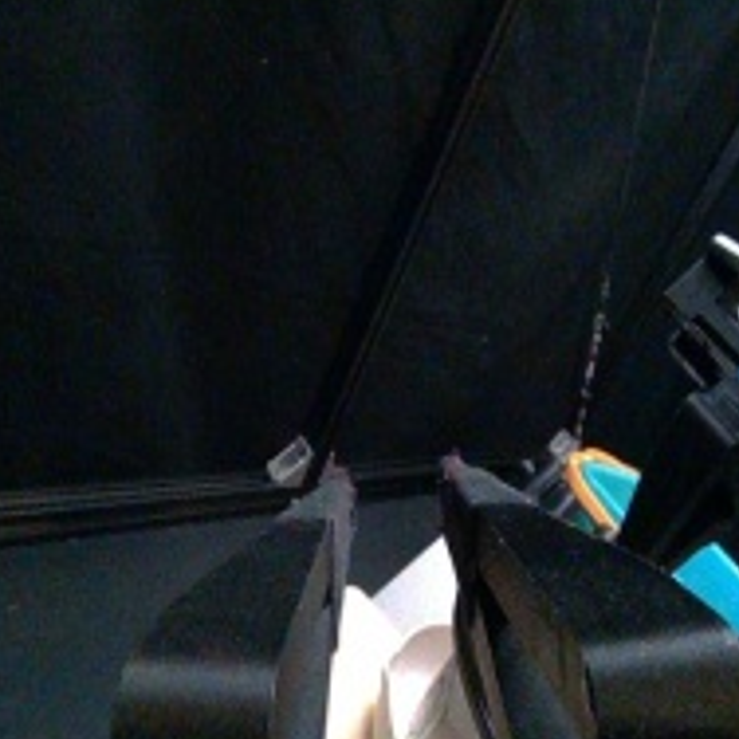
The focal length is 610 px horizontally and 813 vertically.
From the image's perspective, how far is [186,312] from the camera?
17.04 inches

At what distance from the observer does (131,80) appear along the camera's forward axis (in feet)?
1.116

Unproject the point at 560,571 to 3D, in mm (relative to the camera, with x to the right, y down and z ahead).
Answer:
(28, 23, 91)

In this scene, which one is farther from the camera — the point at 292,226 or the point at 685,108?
the point at 685,108

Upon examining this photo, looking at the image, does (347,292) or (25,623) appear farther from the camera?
(347,292)

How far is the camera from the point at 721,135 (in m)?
0.940

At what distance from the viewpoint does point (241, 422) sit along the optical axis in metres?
0.519

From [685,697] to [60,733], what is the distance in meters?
0.354

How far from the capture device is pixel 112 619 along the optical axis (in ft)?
1.299

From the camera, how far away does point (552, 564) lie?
0.093 metres

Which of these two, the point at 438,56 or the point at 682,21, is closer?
the point at 438,56

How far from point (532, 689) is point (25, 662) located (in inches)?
13.37

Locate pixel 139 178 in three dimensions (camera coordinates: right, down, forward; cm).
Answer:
(-13.9, -8.7, 36.8)

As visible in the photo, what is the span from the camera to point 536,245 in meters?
0.701

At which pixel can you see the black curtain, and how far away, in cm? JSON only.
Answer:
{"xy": [135, 163], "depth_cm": 36.2}

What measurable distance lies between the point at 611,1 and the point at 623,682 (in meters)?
0.619

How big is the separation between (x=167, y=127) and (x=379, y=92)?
0.162 meters

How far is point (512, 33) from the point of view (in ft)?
1.673
